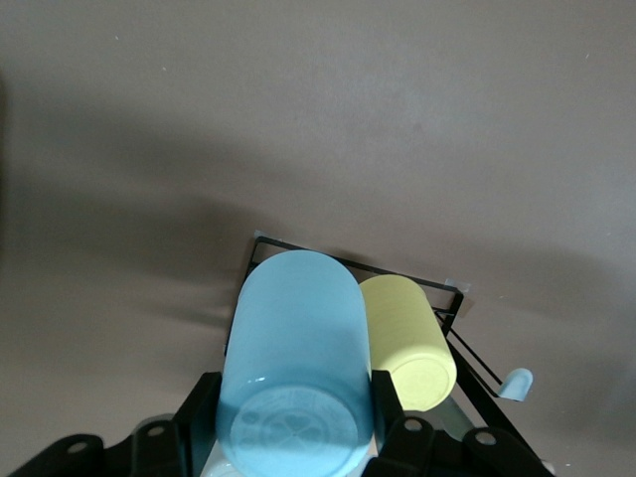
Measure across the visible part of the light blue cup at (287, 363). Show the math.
Physical span ≈ 5.6 cm
Endpoints: (226, 363), (369, 363)
Apparent span = 369 - 226 = 143 px
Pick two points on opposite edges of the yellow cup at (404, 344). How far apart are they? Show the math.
Physical span ≈ 10.8 cm
Endpoints: (375, 276), (432, 408)
Apparent span = √((432 - 375)² + (408 - 276)²) = 144 px
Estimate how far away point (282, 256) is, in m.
0.207
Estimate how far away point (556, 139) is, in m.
0.389
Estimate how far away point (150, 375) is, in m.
0.401
